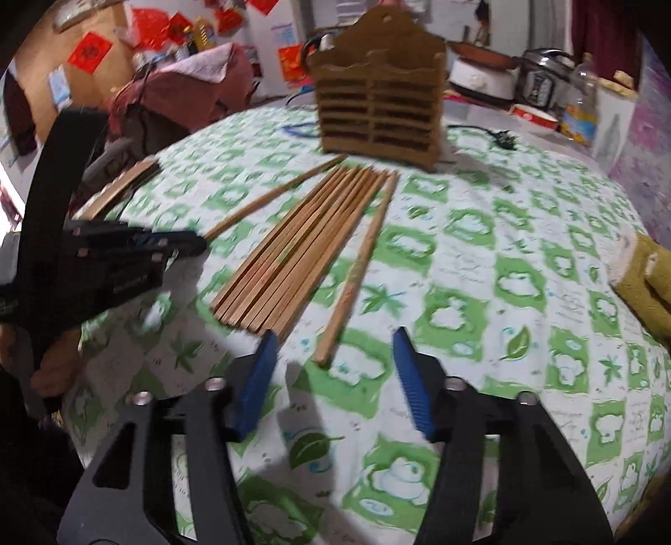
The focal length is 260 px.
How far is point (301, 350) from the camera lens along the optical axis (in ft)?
0.443

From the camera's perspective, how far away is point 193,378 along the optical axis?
0.122 meters

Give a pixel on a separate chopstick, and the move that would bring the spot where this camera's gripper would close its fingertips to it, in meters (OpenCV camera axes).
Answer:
(357, 273), offset (0.013, -0.033, 0.039)

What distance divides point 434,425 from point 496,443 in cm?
6.9

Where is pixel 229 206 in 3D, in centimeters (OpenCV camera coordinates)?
(-10.7, -6.2, 23.9)

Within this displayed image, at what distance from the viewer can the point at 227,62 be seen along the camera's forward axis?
4.160 feet

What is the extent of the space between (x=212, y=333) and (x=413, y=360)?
118 millimetres

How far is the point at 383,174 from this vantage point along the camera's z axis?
25.2 centimetres

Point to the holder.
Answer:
(378, 113)

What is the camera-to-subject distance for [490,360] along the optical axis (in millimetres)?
117

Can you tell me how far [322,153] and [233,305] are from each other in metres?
0.236

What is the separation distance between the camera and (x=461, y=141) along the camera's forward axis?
1.090ft

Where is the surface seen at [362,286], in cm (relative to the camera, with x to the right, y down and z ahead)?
(1.7, 1.2, 16.1)

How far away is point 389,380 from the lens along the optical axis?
4.68 inches

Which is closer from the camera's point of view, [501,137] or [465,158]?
[465,158]

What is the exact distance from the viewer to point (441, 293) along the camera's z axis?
0.151 metres

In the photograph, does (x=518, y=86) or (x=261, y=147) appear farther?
(x=518, y=86)

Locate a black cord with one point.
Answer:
[499,138]

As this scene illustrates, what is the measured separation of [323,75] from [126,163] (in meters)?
1.871

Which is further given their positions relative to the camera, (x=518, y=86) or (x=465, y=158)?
(x=518, y=86)
